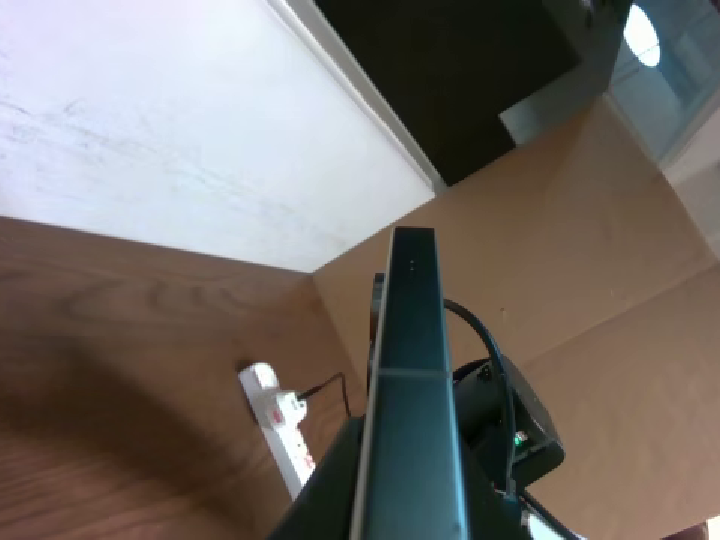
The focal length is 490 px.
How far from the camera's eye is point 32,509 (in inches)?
16.08

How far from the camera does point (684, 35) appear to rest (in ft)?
8.575

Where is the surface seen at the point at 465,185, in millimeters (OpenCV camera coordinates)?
(230, -183, 1041)

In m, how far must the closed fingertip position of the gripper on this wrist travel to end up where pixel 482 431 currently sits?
0.187

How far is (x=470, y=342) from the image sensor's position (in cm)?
101.0

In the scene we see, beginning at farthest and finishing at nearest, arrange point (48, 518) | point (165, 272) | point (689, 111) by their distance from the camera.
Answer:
point (689, 111)
point (165, 272)
point (48, 518)

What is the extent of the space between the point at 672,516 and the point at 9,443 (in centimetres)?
99.3

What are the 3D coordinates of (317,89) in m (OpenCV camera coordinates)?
(-0.048, -0.207, 0.562)

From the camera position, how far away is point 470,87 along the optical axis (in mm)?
841

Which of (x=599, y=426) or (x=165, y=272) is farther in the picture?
(x=599, y=426)

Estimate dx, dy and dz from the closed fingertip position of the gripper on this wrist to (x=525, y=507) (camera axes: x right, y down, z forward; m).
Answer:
(0.106, 0.129, 0.228)

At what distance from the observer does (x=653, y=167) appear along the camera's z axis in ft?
2.920

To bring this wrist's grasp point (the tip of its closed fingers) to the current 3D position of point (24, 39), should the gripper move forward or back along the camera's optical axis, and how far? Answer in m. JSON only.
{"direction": "forward", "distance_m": 0.272}

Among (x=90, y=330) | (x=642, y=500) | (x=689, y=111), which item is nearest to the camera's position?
(x=90, y=330)

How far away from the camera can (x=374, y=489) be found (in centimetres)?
6.0

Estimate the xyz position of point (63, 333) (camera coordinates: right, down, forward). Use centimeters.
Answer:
(-30.0, 6.5, 51.8)

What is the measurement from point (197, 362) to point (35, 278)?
0.725 ft

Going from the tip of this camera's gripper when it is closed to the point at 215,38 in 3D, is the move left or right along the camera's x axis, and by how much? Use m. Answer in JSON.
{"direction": "left", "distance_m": 0.133}

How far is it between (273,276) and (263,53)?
59.4 centimetres

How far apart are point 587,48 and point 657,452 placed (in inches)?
30.36

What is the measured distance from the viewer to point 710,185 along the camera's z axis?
9.002 ft

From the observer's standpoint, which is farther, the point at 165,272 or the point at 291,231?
the point at 291,231

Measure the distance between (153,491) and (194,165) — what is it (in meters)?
0.359

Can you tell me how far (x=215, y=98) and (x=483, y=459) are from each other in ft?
1.401

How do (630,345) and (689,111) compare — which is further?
(689,111)

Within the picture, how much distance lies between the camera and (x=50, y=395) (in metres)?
0.471

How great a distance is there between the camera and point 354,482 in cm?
6.8
